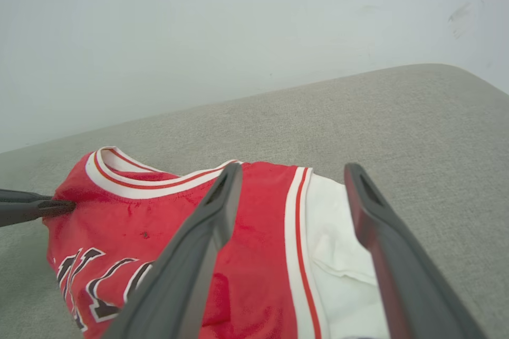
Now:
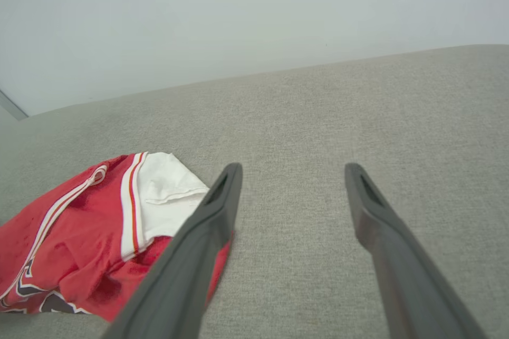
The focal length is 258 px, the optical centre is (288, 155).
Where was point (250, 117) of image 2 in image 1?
[188, 149]
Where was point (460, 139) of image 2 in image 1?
[390, 152]
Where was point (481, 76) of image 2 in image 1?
[407, 92]
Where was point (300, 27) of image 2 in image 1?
[243, 59]
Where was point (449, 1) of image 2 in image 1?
[377, 29]
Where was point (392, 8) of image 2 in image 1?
[327, 38]
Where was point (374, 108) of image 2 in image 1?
[310, 130]
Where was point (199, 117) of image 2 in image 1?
[134, 154]
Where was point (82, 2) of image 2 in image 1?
[13, 45]
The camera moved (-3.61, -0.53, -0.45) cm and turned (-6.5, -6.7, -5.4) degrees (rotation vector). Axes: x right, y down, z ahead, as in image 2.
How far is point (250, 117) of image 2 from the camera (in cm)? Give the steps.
Same point in image 1: (188, 149)
Lens distortion: small
Corrected for the turn = (188, 149) rotated by (6.5, 6.7, 5.4) degrees = (223, 113)
Shift in x = 223 − 250 = -27 px
Pixels from centre = 223 − 288 = -65 px
Depth = (focal length × move right − pixels from centre × move ahead) ÷ shift = (258 × (-3.61) − (-65) × (-0.45)) ÷ (-27) = (-931.38 − 29.25) ÷ (-27) = -960.63 ÷ (-27) = 35.6 cm
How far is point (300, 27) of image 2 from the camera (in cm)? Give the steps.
Same point in image 1: (243, 59)
Lens distortion: small
Corrected for the turn = (243, 59) rotated by (6.5, 6.7, 5.4) degrees = (283, 23)
Shift in x = 283 − 300 = -17 px
Pixels from centre = 283 − 288 = -5 px
Depth = (focal length × move right − pixels from centre × move ahead) ÷ shift = (258 × (-3.61) − (-5) × (-0.45)) ÷ (-17) = (-931.38 − 2.25) ÷ (-17) = -933.63 ÷ (-17) = 54.9 cm
